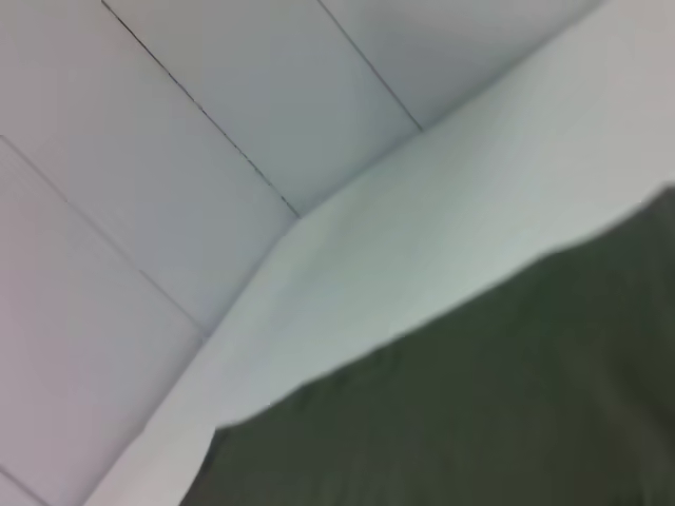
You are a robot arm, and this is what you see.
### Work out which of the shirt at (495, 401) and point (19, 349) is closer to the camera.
The shirt at (495, 401)

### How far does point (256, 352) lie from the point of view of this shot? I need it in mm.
888mm

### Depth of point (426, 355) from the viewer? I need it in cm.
52.0cm

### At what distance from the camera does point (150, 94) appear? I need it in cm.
130.1cm

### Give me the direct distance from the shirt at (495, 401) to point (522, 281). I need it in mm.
122mm

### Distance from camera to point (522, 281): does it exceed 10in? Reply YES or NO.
YES

